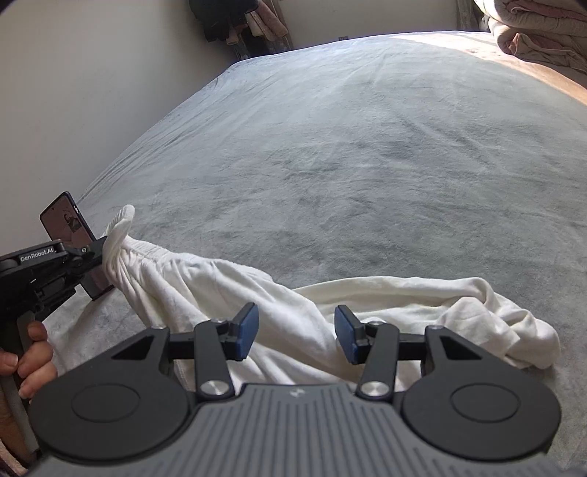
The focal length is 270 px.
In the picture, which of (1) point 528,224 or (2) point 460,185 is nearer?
(1) point 528,224

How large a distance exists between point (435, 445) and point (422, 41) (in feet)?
3.867

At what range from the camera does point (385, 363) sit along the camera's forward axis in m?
0.068

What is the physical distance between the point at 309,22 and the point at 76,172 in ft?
7.211

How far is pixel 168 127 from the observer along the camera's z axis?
0.918 metres

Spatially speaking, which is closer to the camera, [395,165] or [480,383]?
[480,383]

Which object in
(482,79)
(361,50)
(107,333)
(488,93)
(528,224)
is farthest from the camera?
(361,50)

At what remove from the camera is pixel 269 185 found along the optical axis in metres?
0.364

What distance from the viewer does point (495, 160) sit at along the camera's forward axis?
25.4 centimetres

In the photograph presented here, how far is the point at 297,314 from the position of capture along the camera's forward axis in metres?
0.159

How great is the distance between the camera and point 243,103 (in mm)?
736

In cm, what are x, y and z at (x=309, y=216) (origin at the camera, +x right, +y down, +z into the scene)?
(1.5, -3.0, 29.6)

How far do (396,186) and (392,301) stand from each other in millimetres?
152

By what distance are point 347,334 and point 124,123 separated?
1945 mm

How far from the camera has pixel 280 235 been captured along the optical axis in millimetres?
290

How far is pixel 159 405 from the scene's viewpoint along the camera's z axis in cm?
4.8

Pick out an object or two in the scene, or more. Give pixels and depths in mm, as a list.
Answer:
- white garment [278, 311]: 157 mm
- bed [367, 147]: 350 mm

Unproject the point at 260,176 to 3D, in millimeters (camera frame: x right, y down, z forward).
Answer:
(-51, -98, 390)
